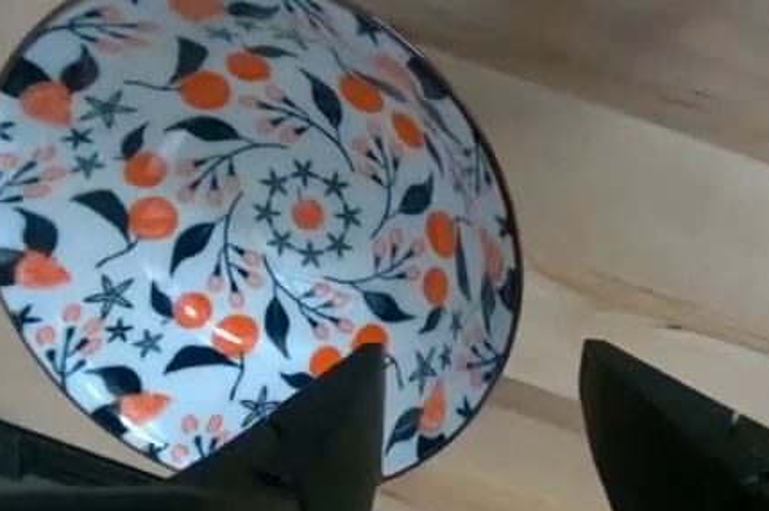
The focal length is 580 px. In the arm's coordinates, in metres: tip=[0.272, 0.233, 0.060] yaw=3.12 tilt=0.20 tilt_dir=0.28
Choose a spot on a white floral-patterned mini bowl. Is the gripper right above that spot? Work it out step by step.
White floral-patterned mini bowl: at (247, 218)
Spot straight below the gripper: (498, 330)
Error right in the image: about -0.076 m
Error up in the image: about 0.006 m
Image right, in the arm's axes = (cos(yaw), sin(yaw)) = (cos(3.12), sin(3.12)) = (-1.000, 0.022)
Image up, in the arm's axes = (-sin(yaw), cos(yaw)) = (-0.022, -1.000)
Move = error right * image right + error up * image up = -0.076 * (-1.000, 0.022) + 0.006 * (-0.022, -1.000) = (0.076, -0.008) m
Goal = tip + move = (0.272, 0.233) + (0.076, -0.008) = (0.348, 0.225) m
Distance to move = sqrt(0.076^2 + (-0.008)^2) = 0.076 m
Lined up (within 0.02 m)? 0.076 >= 0.02, so no
